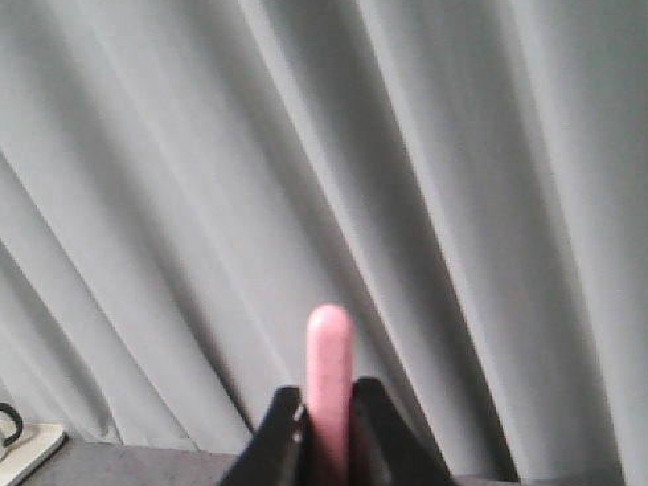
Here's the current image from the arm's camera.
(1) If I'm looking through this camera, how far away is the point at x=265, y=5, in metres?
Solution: ~0.438 m
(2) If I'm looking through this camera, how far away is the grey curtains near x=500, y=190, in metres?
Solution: ~0.460 m
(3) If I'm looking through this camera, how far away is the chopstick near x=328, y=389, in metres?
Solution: ~0.103 m
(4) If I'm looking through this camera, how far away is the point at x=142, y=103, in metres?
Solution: ~0.529 m
